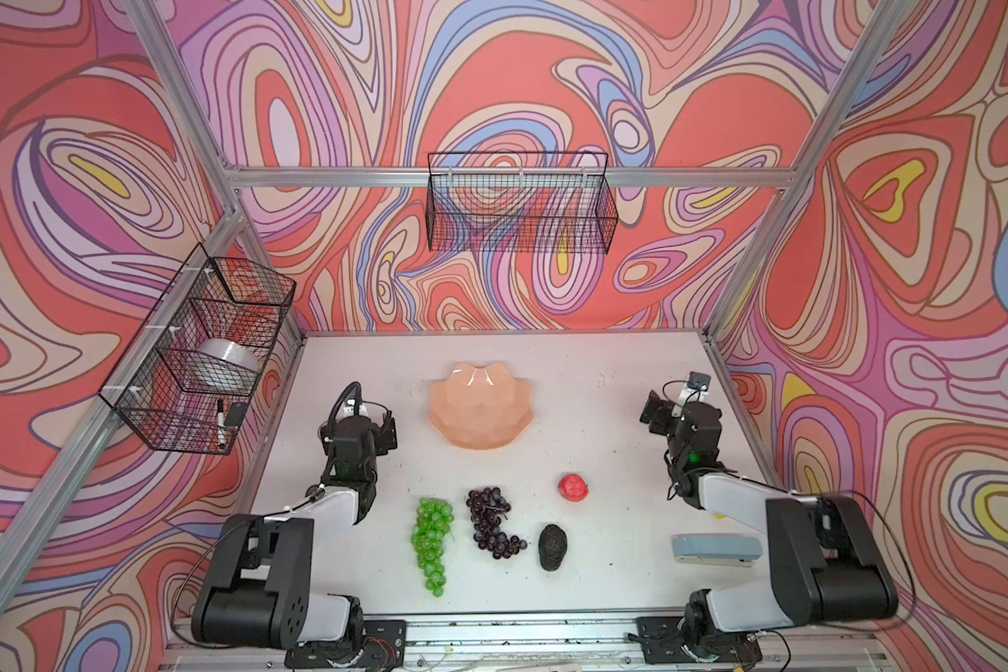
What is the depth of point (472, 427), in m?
1.046
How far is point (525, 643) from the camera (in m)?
0.763
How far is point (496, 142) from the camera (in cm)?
89.7
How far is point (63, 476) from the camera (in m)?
0.547
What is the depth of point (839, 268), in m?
0.828
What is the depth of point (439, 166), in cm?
93.0
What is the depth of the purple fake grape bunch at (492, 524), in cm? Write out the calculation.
Opposite edges: (478, 489), (507, 558)
Real size ≈ 13.8 cm
Apparent size = √((507 - 478)² + (558 - 489)²) = 75 px
Focal length ≈ 430 px
Distance = focal length · real size / apparent size = 430 · 13.8 / 75 = 79.1 cm
